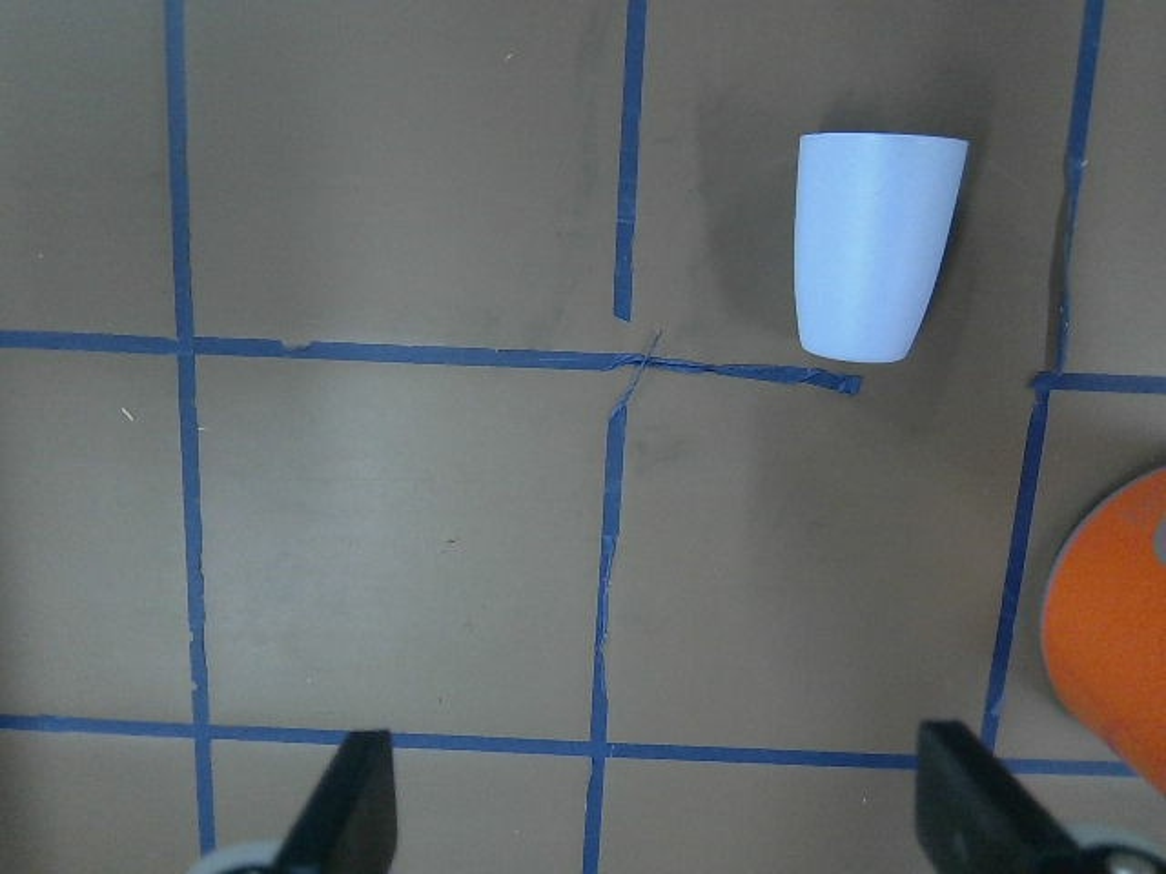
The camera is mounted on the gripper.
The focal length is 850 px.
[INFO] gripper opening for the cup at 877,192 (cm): 6.9
